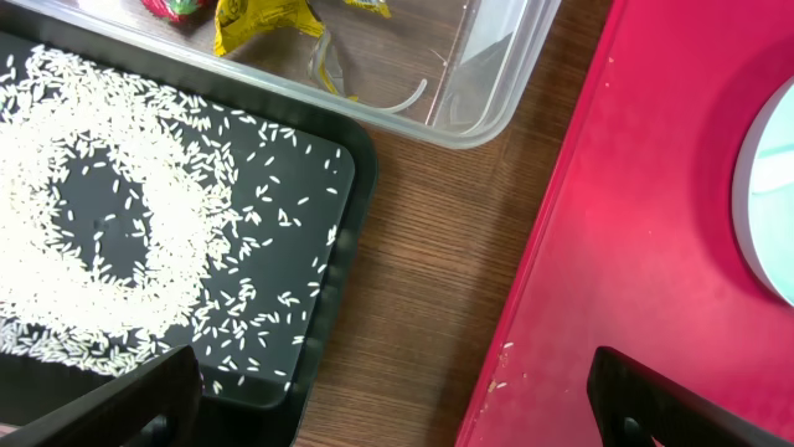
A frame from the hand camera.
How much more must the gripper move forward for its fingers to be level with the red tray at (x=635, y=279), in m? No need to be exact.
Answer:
0.15 meters.
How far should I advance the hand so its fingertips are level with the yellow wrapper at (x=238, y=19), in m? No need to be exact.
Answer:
0.13 meters.
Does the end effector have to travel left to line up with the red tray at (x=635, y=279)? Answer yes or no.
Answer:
No.
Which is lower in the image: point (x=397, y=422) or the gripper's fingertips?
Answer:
Point (x=397, y=422).
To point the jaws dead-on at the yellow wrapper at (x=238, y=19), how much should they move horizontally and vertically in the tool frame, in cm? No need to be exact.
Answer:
Left by 7 centimeters and up by 8 centimeters.
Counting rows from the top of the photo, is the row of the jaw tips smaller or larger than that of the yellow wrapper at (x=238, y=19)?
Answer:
Larger.
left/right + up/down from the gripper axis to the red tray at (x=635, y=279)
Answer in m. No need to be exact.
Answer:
Right by 0.16 meters and down by 0.07 meters.
